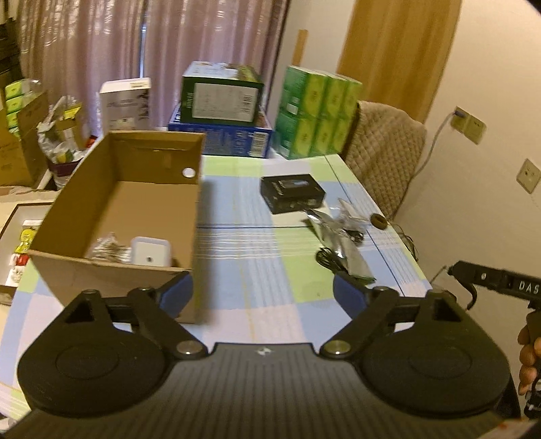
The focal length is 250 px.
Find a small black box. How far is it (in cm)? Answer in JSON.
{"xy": [291, 192], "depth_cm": 53.1}
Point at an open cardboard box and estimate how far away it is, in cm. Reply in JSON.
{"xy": [132, 202], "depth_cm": 47.3}
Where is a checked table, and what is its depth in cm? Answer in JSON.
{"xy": [254, 243], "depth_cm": 46.3}
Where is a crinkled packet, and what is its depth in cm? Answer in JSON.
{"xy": [108, 248], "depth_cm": 35.3}
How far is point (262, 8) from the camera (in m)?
1.111
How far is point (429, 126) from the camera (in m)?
0.898
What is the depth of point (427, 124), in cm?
90.9
